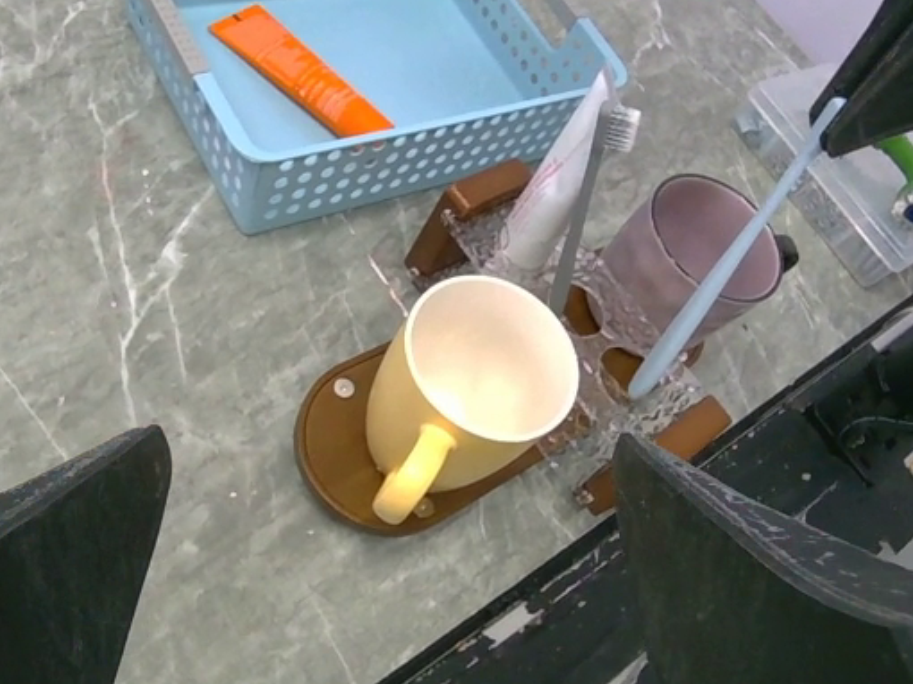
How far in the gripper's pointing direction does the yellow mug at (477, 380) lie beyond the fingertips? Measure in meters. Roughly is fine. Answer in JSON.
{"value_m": 0.15}
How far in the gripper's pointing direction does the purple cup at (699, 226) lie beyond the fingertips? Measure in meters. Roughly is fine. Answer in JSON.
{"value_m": 0.30}
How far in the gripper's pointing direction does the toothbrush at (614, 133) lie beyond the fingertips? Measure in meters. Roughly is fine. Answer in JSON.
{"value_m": 0.20}
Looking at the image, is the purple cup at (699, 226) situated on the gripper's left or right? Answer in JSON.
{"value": "right"}
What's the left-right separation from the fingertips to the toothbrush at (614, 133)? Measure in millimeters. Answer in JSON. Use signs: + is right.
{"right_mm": 86}
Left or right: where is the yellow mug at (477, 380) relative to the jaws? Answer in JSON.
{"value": "right"}
